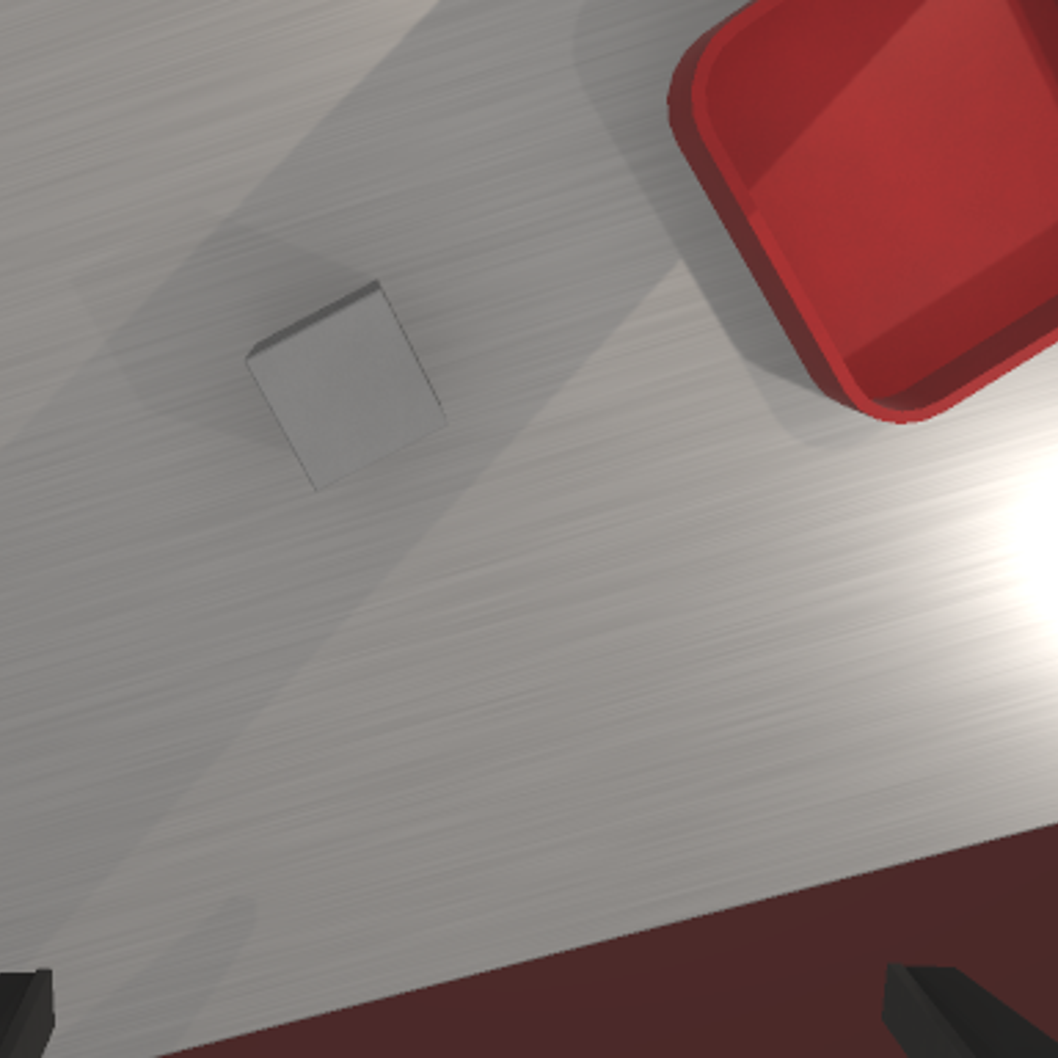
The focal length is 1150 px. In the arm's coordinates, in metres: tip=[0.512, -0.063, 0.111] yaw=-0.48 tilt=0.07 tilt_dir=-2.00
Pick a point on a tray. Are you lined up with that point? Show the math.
Tray: at (896, 183)
Going straight down, the gripper lands at: (405, 527)
Error right in the picture: about 0.105 m
Error up in the picture: about 0.078 m
Picture right, in the arm's axes = (cos(yaw), sin(yaw)) = (cos(-0.48), sin(-0.48)) = (0.887, -0.462)
Picture up, in the arm's axes = (-sin(yaw), cos(yaw)) = (0.462, 0.887)
Move = error right * picture right + error up * picture up = 0.105 * (0.887, -0.462) + 0.078 * (0.462, 0.887) = (0.129, 0.021) m
Target = tip + move = (0.512, -0.063) + (0.129, 0.021) = (0.641, -0.042) m
Length of the move = sqrt(0.129^2 + 0.021^2) = 0.131 m
Lined up (within 0.02 m)? 0.131 >= 0.02, so no
